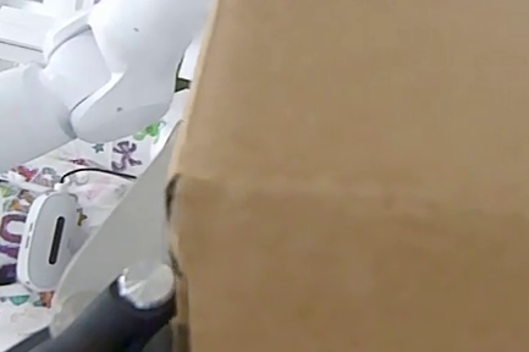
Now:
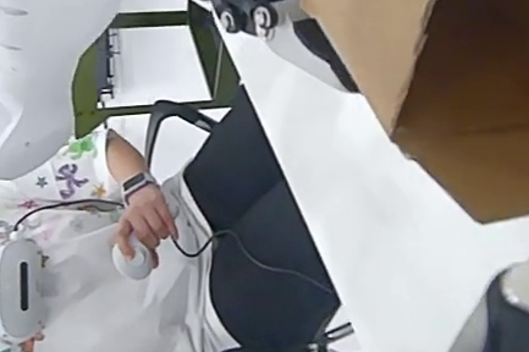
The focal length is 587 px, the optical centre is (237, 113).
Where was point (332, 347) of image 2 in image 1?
out of view
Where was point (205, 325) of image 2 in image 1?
hidden
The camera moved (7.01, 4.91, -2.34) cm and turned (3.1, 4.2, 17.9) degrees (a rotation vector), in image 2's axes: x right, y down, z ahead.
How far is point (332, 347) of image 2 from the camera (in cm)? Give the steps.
Same point in image 1: out of view, so can't triangulate
Depth by eye ≈ 95.7 cm
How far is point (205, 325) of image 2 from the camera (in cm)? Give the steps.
Same point in image 1: hidden, so can't triangulate
Depth by eye ≈ 92.3 cm
